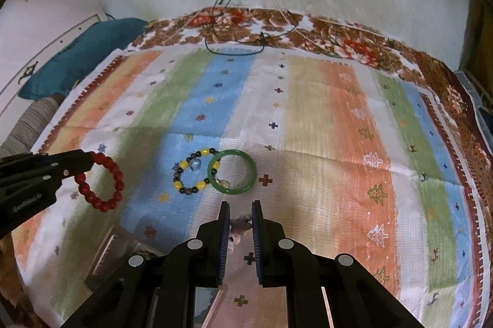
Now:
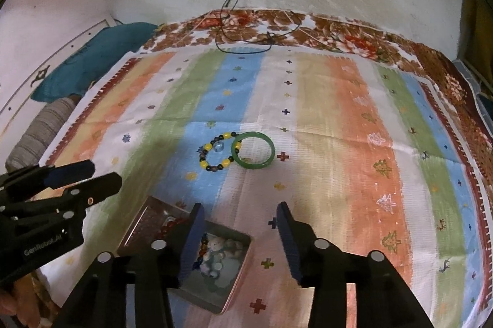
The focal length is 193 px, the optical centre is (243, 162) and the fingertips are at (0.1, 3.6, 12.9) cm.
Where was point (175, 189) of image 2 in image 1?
[146, 212]
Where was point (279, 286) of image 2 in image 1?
[251, 326]
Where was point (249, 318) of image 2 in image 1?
out of view
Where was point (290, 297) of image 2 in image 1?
out of view
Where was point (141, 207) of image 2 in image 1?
[108, 235]
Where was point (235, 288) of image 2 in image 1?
[206, 323]
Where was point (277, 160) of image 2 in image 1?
[259, 185]
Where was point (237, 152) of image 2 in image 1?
[214, 173]
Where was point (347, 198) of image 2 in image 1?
[334, 231]
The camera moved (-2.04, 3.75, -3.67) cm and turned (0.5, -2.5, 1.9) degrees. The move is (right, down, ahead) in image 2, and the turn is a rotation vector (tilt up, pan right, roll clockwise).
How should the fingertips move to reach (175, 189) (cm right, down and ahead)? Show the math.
Same point in image 1: (146, 212)
Lens distortion: too large to triangulate
Depth by eye: about 29.8 cm
Right of the camera: about -11.0 cm
Down from the camera: about 4.5 cm
From the fingertips = (right, down, depth) - fingertips = (-11.0, 4.5, 29.8) - (0.1, 3.6, 12.9) = (-11.1, 0.9, 16.9) cm
Between the fingers? no
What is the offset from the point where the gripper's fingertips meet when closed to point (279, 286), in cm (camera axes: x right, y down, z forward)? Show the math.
Same point in image 1: (251, 326)
Lens distortion: too large to triangulate
Depth by eye: about 19.8 cm
Right of the camera: about 4.4 cm
Down from the camera: about 15.3 cm
From the fingertips = (right, down, depth) - fingertips = (4.4, 15.3, 19.8) - (0.1, 3.6, 12.9) = (4.3, 11.7, 6.9) cm
Between the fingers? no
